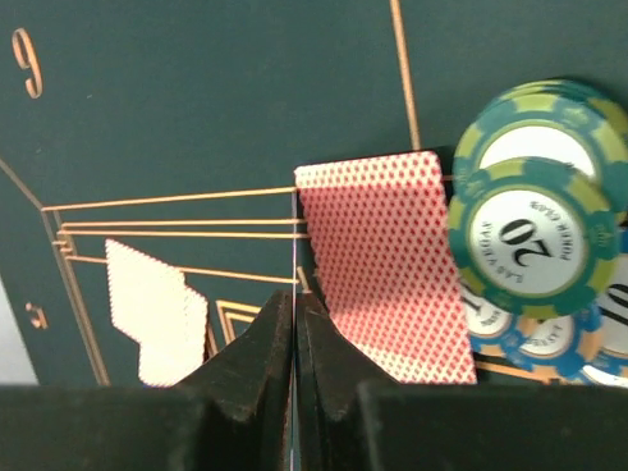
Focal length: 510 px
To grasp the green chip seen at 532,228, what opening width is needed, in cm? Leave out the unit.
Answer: 3.9
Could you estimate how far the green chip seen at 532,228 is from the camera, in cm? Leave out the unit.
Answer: 11.6
